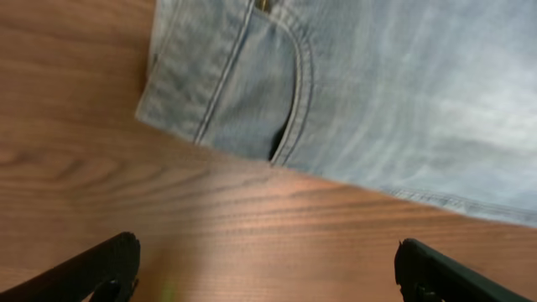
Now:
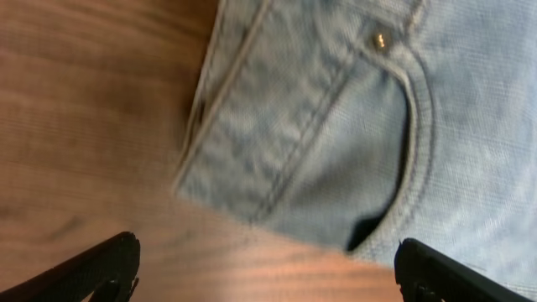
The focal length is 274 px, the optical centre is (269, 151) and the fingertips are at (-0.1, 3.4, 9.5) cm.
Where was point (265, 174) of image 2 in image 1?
[200, 102]
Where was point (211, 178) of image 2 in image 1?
[163, 105]
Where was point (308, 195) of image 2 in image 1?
[232, 114]
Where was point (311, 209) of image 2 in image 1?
[236, 124]
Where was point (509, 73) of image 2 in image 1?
[354, 19]
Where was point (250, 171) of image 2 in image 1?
[189, 100]
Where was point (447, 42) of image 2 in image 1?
[310, 1]
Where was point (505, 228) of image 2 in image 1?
[374, 131]
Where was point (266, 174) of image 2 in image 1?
[201, 102]
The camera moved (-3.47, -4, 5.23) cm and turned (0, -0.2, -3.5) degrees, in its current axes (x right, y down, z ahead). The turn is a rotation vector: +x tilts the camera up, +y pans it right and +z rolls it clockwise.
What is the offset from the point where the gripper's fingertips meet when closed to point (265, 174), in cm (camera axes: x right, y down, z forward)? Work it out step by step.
Match in image 1: (200, 102)
Lens distortion: small
With the camera's turn undone = (200, 102) rotated by (0, 0.2, 3.5) degrees = (204, 98)
Parallax in y = 98 - 174 = -76 px
Pixels from centre = 98 - 151 = -53 px
Depth = (focal length * move down - pixels from centre * move ahead) / parallax = (274 * (-4) - (-53) * 5.23) / (-76) = (-1096 - (-277.19)) / (-76) = -818.81 / (-76) = 10.8 cm
Right of the camera = (x - centre x) * depth / focal length = (265 - 269) * 10.8 / 274 = -0.2 cm
Down from the camera = (y - centre y) * depth / focal length = (174 - 151) * 10.8 / 274 = 0.9 cm
Offset = (right, down, depth) - fingertips = (-0.2, 0.9, 10.8) - (-0.1, 3.4, 9.5) = (-0.1, -2.5, 1.3) cm
Between the fingers? no
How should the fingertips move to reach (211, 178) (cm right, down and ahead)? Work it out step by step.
Match in image 1: (163, 105)
Lens distortion: small
With the camera's turn undone = (163, 105) rotated by (0, 0.2, 3.5) degrees = (167, 99)
Parallax in y = 99 - 178 = -79 px
Pixels from centre = 99 - 151 = -52 px
Depth = (focal length * move down - pixels from centre * move ahead) / parallax = (274 * (-4) - (-52) * 5.23) / (-79) = (-1096 - (-271.96)) / (-79) = -824.04 / (-79) = 10.4 cm
Right of the camera = (x - centre x) * depth / focal length = (211 - 269) * 10.4 / 274 = -2.2 cm
Down from the camera = (y - centre y) * depth / focal length = (178 - 151) * 10.4 / 274 = 1.0 cm
Offset = (right, down, depth) - fingertips = (-2.2, 1.0, 10.4) - (-0.1, 3.4, 9.5) = (-2.1, -2.4, 0.9) cm
Between the fingers? no
